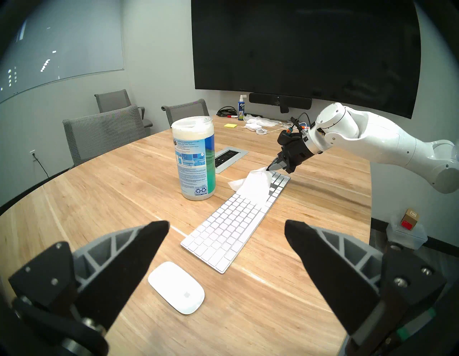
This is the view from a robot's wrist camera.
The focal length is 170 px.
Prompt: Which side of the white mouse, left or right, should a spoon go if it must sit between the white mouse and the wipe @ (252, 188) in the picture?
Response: right

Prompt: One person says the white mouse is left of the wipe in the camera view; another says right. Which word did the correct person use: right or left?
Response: left

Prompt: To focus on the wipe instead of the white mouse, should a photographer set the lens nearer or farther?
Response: farther

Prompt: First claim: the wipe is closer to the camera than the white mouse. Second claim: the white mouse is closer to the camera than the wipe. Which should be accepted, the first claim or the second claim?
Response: the second claim

